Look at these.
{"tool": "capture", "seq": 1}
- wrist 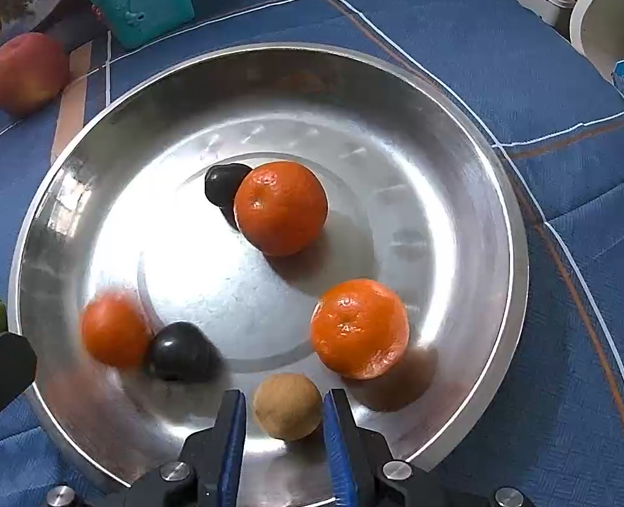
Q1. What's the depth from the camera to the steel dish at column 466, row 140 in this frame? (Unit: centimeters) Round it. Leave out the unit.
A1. 15

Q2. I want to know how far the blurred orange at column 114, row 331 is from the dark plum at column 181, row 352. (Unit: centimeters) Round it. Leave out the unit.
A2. 3

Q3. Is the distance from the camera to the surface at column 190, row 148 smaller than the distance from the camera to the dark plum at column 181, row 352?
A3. No

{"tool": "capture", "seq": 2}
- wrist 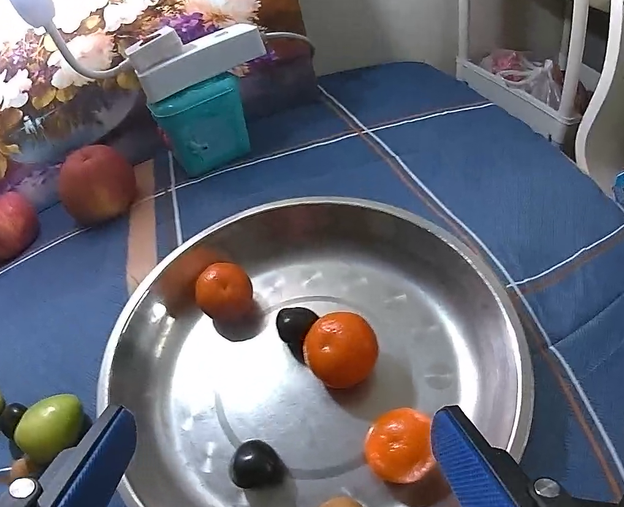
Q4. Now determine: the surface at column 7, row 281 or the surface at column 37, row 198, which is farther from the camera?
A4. surface at column 37, row 198

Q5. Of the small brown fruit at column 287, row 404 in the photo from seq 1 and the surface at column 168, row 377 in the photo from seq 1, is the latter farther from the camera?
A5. Yes

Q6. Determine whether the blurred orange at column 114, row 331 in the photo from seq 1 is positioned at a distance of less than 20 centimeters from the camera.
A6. Yes

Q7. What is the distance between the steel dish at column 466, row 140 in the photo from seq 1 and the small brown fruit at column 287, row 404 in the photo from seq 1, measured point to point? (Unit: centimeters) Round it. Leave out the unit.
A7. 13

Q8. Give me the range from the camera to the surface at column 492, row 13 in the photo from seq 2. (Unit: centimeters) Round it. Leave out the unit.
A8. 49

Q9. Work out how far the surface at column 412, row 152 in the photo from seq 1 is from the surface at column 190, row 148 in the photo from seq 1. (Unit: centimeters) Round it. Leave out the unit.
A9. 12

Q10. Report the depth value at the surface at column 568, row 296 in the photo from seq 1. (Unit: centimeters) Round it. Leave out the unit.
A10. 15

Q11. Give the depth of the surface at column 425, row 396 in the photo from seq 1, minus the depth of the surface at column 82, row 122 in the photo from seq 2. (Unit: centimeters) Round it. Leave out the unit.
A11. -21

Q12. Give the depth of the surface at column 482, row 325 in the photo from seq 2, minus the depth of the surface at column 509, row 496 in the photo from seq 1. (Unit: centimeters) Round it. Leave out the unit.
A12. 13

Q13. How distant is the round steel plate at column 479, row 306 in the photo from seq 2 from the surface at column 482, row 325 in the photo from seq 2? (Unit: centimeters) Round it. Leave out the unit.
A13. 1

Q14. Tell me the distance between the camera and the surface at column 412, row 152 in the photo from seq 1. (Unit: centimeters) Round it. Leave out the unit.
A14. 18

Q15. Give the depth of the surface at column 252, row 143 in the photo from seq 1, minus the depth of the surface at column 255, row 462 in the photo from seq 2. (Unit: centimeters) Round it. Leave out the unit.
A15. 4

